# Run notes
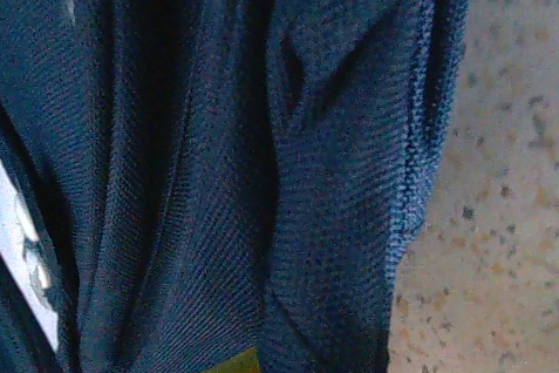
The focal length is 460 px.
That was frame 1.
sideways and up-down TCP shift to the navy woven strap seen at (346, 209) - right: 7 millimeters, up: 41 millimeters
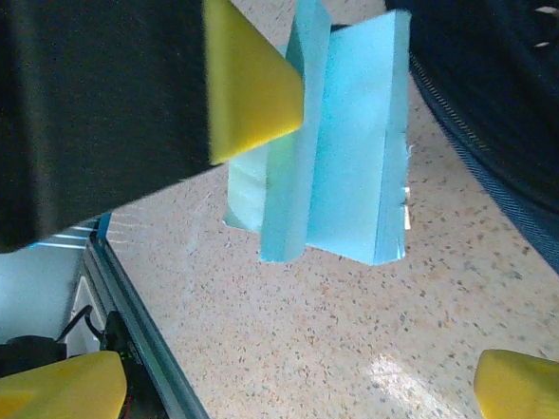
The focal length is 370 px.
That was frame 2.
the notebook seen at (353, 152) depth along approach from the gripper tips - 47 millimeters
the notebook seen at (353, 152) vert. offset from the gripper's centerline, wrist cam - up: 43 millimeters
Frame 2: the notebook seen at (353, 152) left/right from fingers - right: 17 millimeters
